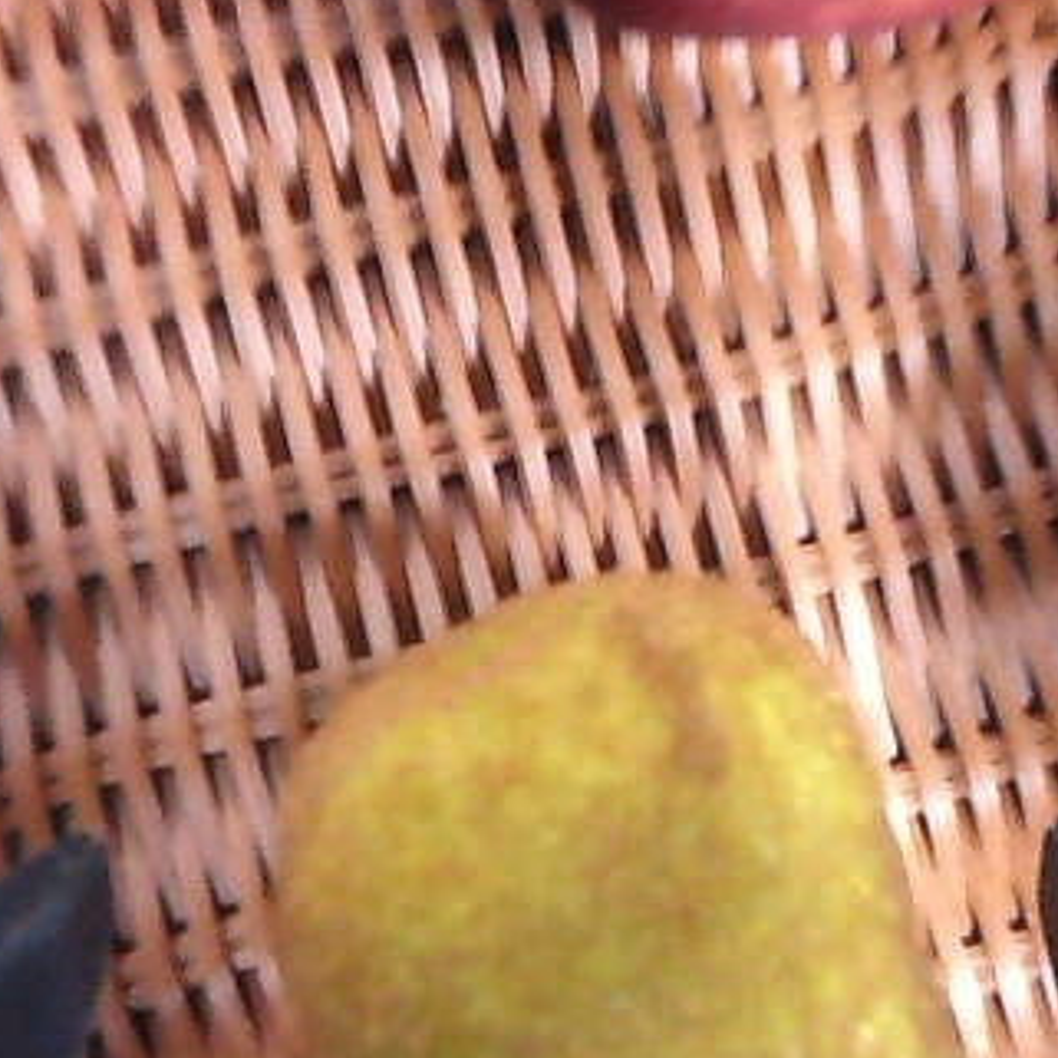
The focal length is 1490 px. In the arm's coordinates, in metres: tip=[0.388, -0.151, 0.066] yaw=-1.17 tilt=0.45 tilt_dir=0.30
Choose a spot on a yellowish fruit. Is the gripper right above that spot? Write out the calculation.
Yellowish fruit: at (624, 1006)
Going straight down, the gripper lands at: (593, 869)
Error right in the image ≈ 0.001 m
Error up in the image ≈ -0.007 m
Image right, in the arm's axes = (cos(yaw), sin(yaw)) = (cos(-1.17), sin(-1.17)) = (0.390, -0.921)
Image up, in the arm's axes = (-sin(yaw), cos(yaw)) = (0.921, 0.390)
Move = error right · image right + error up · image up = 0.001 · (0.390, -0.921) + (-0.007) · (0.921, 0.390) = (-0.006, -0.004) m
Goal = tip + move = (0.388, -0.151) + (-0.006, -0.004) = (0.382, -0.155) m
Distance to move = √((-0.006)² + (-0.004)²) = 0.007 m
Lined up (within 0.02 m)? 0.007 < 0.02, so yes
